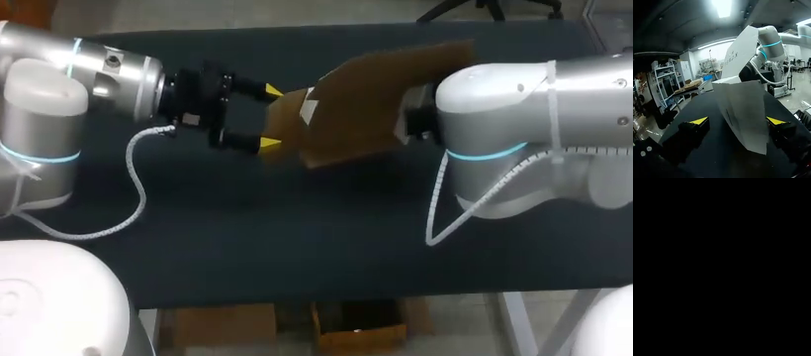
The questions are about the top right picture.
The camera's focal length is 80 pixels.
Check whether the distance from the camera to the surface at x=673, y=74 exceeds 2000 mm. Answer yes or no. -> yes
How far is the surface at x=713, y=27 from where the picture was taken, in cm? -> The depth is 317.6 cm.
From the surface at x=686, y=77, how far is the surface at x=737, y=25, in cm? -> I'd say 396.3 cm.
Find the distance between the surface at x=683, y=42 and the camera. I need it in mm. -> 3666 mm or so.
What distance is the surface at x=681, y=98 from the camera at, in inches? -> It's 122.1 in away.
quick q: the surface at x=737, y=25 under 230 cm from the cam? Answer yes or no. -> no
